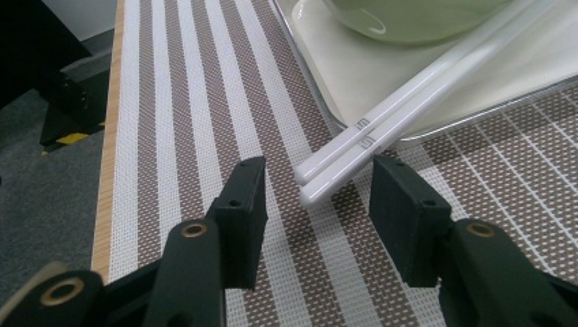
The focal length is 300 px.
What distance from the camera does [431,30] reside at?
132mm

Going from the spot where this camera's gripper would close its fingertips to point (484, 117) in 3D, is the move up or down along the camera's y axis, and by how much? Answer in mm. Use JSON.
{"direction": "up", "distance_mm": 24}

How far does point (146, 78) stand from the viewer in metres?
0.20

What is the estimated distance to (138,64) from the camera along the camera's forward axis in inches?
8.28

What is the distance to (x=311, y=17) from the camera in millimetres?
186

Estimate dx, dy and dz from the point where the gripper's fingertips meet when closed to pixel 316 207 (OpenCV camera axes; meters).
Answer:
(0.002, 0.011, 0.012)

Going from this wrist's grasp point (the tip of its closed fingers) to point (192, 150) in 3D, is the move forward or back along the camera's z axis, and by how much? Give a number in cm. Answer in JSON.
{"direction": "forward", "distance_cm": 4.4}

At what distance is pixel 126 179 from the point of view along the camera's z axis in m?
0.16

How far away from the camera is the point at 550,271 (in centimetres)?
9.6

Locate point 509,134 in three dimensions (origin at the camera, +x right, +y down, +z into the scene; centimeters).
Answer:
(9.2, -1.2, 12.3)

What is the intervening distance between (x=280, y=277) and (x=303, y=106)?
8.5 cm

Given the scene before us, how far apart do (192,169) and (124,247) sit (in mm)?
48

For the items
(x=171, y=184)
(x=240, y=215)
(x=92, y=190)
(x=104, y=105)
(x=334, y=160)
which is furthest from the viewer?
(x=104, y=105)

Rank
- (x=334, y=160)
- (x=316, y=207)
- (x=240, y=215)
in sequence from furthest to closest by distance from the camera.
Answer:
(x=316, y=207)
(x=334, y=160)
(x=240, y=215)

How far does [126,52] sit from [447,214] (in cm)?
24.2

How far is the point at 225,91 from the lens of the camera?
0.17m

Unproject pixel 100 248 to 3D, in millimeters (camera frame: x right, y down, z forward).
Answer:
(-91, 41, 141)

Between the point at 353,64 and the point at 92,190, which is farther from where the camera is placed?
the point at 92,190

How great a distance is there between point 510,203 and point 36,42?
1.57 metres

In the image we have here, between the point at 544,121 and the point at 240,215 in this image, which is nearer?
the point at 240,215

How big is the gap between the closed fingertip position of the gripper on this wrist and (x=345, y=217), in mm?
21

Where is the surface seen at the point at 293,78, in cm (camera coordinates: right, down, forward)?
(0.2, -4.8, 16.8)

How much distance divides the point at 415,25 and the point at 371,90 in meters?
0.03

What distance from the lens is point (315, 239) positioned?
11.9 cm

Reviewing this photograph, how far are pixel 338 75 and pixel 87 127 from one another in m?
1.30

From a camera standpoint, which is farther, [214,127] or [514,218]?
[214,127]

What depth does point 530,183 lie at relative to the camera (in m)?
0.11
